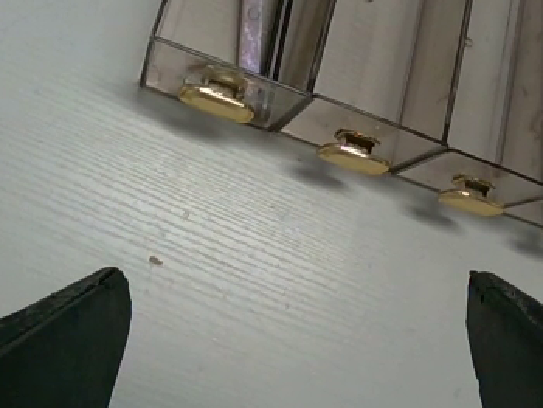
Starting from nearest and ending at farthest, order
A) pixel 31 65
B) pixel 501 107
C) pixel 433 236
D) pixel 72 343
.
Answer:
pixel 72 343 < pixel 31 65 < pixel 433 236 < pixel 501 107

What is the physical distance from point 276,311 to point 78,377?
0.23 metres

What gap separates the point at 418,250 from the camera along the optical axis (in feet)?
1.23

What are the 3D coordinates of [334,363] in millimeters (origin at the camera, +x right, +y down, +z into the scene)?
(36, 92, 346)

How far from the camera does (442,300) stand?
37.4 cm

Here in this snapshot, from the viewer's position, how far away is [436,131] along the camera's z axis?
33.2cm

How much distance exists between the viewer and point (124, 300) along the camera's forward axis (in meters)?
0.15

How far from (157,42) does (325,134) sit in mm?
103

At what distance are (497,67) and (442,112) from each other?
116 mm

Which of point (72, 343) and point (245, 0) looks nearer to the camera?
point (72, 343)

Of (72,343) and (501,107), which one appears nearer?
(72,343)

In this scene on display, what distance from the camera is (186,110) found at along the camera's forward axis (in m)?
0.34

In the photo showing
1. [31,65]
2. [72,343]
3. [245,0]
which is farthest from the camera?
[245,0]

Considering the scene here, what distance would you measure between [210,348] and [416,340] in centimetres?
12.6

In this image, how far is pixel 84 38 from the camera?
1.099 feet

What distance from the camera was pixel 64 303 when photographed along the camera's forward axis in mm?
119

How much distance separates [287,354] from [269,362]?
11 millimetres

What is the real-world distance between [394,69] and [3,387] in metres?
0.34

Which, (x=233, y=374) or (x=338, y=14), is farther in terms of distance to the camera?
(x=338, y=14)

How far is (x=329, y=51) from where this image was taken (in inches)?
14.87

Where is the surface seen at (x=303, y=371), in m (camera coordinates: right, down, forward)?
(0.018, 0.094, 0.340)

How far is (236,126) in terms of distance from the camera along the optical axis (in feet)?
1.16

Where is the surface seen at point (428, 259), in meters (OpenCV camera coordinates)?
(0.099, 0.035, 0.375)
